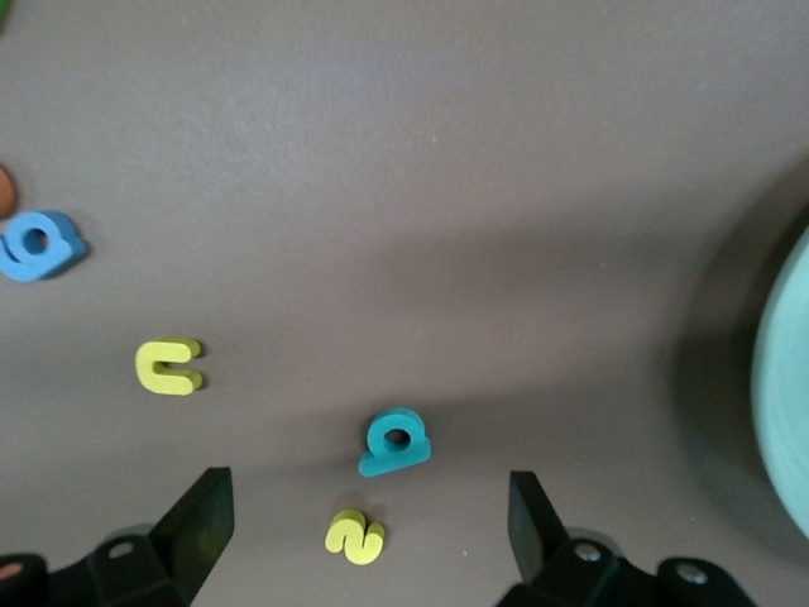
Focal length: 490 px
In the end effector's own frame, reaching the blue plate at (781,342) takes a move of fourteen centimetres to the right, five centimetres up and one centimetre forward.
